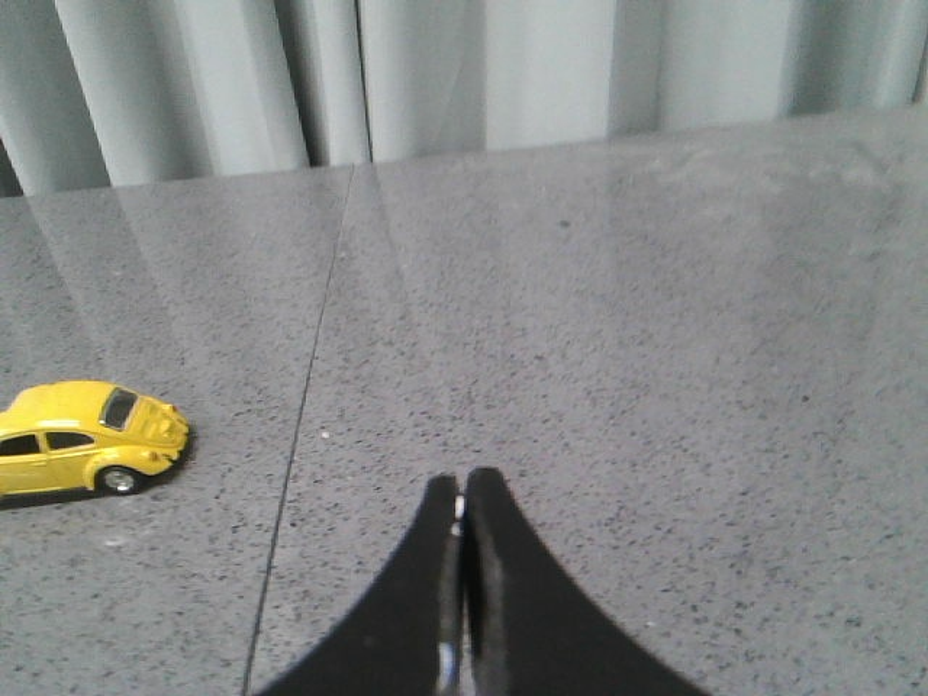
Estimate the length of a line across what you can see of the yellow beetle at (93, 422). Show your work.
Physical size ≈ 4.8 cm
Opposite edges: (93, 382), (94, 489)
Size in the image = √((94 − 93)² + (489 − 382)²) = 107 px
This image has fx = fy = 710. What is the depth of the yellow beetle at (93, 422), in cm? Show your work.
Distance = focal length × physical size / size in the image = 710 × 4.8 / 107 = 31.9 cm
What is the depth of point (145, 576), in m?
0.276
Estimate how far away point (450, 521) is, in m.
0.095
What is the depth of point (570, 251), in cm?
47.9
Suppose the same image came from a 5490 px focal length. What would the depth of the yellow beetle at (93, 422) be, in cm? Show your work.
Distance = focal length × physical size / size in the image = 5490 × 4.8 / 107 = 246.3 cm
